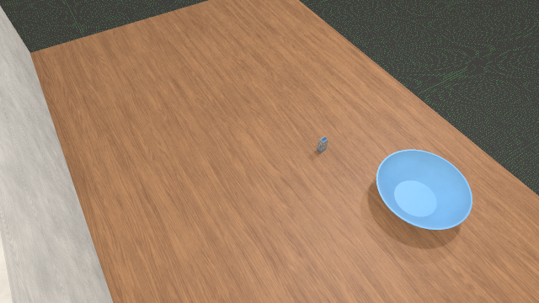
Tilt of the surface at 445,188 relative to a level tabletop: 40°
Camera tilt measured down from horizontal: 53°
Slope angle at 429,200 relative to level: 0°
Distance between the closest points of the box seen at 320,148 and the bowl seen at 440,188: 16.9 centimetres
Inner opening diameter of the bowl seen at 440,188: 24.1 centimetres
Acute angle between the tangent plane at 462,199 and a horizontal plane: 50°
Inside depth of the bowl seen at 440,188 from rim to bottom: 6.2 centimetres
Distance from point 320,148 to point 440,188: 35.6 centimetres
